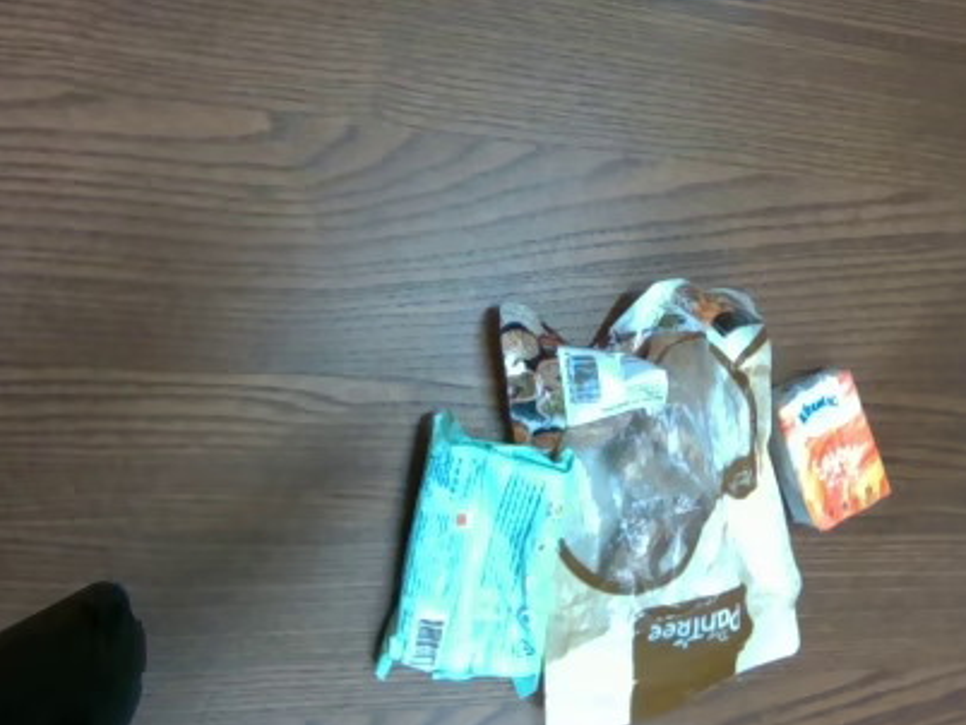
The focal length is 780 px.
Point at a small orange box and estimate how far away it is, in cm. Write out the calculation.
Pixel: (832, 476)
Opposite edges: (799, 379), (845, 518)
Apparent size = √((845 - 799)² + (518 - 379)²) = 146 px
Actual size ≈ 8.0 cm
Depth = focal length × actual size / apparent size = 780 × 8.0 / 146 = 42.7 cm
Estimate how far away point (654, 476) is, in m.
0.38
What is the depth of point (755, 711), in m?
0.43
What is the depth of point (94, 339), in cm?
34.1
